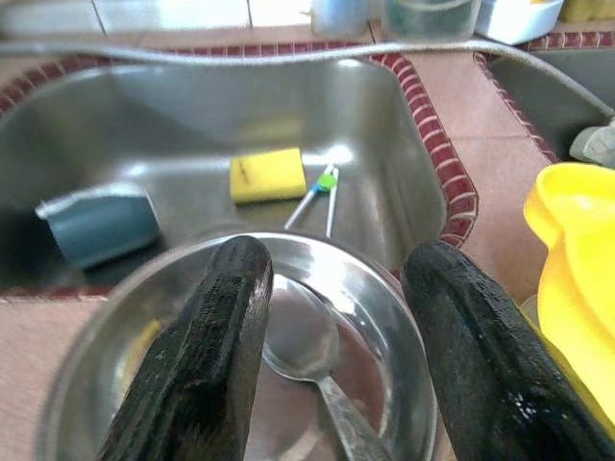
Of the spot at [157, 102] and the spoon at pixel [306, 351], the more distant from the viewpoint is the spot at [157, 102].
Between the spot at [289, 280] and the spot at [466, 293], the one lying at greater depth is the spot at [289, 280].
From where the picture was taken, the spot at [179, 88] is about 45.9cm away.
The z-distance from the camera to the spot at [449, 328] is 7.7cm.
